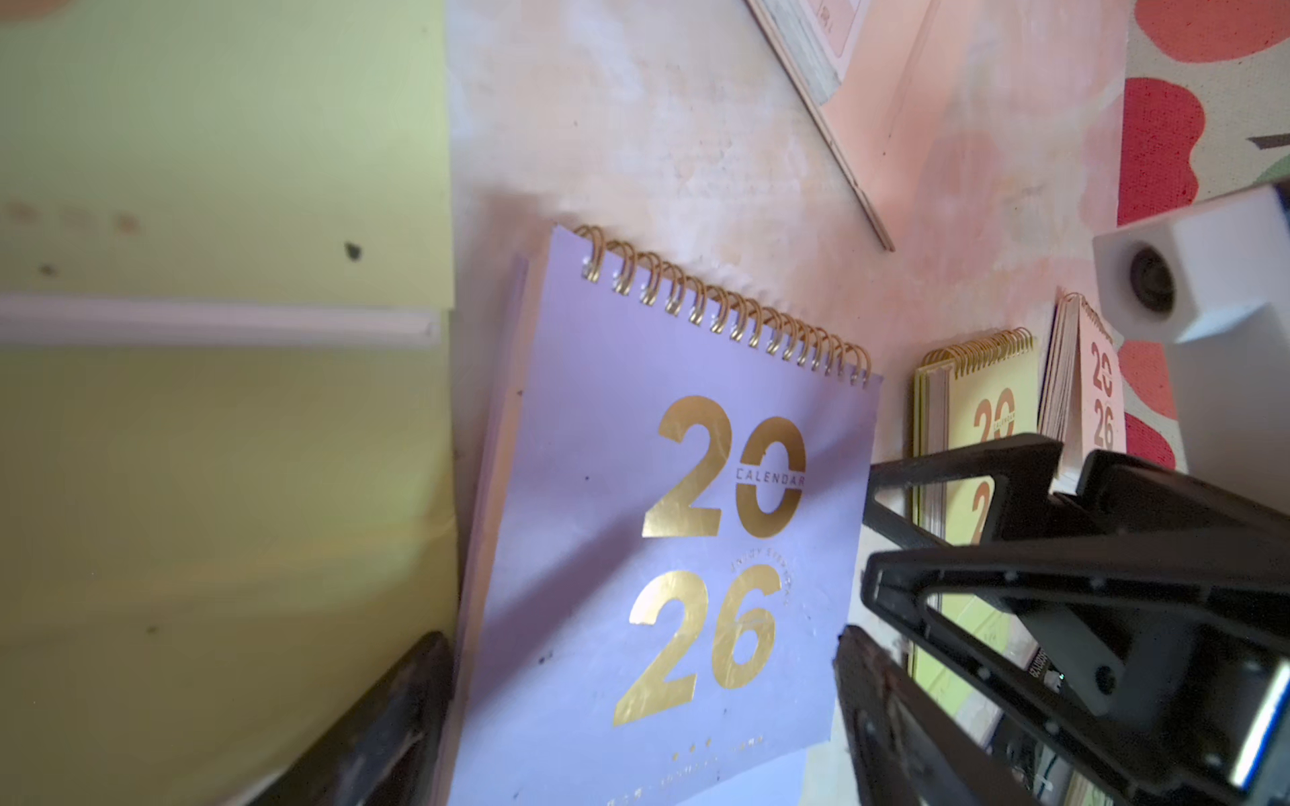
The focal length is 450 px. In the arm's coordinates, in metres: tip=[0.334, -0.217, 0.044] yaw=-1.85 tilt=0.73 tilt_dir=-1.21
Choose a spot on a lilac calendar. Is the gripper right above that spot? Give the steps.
Lilac calendar: pixel (664, 524)
Spot straight below the gripper: (600, 616)
Offset right in the image: about 0.018 m
Offset up in the image: about 0.018 m
Image right, in the arm's axes = (cos(yaw), sin(yaw)) = (cos(-1.85), sin(-1.85)) = (-0.276, -0.961)
Image up, in the arm's axes = (-sin(yaw), cos(yaw)) = (0.961, -0.276)
Move = offset right * image right + offset up * image up = 0.018 * (-0.276, -0.961) + 0.018 * (0.961, -0.276) = (0.012, -0.022) m
Target = tip + move = (0.334, -0.217) + (0.012, -0.022) = (0.346, -0.239) m
Length of the move = sqrt(0.012^2 + (-0.022)^2) = 0.025 m
Lined up (within 0.02 m)? 0.025 >= 0.02, so no
